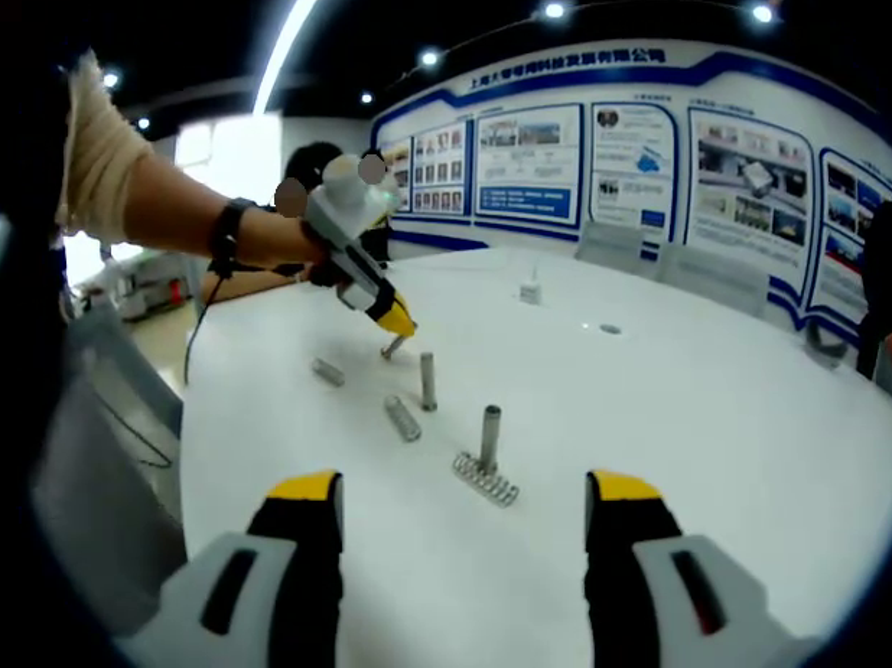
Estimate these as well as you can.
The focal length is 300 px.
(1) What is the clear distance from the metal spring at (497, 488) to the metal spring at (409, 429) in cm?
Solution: roughly 4 cm
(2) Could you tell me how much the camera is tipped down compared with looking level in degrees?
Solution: roughly 24°
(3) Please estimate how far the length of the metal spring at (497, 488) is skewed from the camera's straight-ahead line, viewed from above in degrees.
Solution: roughly 39°
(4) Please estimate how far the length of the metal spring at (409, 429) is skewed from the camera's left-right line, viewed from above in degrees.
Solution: roughly 57°
